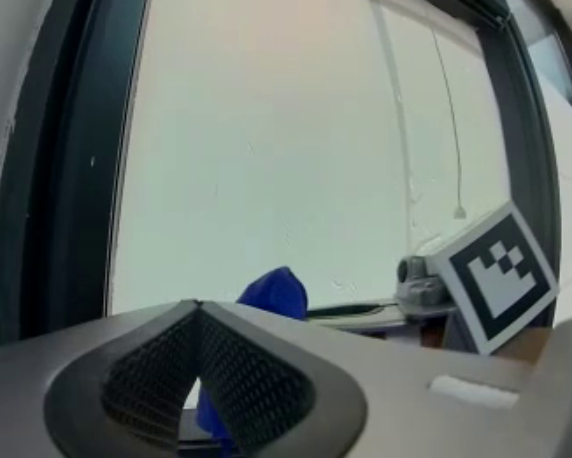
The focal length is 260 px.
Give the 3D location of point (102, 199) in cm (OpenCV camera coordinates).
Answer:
(-13.7, -1.9, 16.7)

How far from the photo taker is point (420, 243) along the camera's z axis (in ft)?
1.44

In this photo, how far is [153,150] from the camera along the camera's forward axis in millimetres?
260

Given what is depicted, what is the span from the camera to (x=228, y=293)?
0.30 m

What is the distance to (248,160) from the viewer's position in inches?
12.20

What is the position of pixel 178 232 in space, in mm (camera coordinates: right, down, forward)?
(-117, 7, 278)

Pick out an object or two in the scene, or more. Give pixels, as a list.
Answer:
- cloth [272,293]

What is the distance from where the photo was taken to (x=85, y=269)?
164mm

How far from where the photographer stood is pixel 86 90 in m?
0.15

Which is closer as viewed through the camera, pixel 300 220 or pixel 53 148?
pixel 53 148

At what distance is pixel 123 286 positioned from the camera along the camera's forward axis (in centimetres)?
25.4

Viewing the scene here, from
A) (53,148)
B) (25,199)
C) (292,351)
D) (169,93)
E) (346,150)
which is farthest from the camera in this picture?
(346,150)

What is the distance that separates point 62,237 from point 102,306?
2.56 inches

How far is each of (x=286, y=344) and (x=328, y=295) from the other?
299mm

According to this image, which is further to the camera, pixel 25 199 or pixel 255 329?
pixel 25 199

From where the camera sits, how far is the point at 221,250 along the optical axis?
0.985ft

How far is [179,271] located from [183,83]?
0.23m

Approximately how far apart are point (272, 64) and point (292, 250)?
248 millimetres
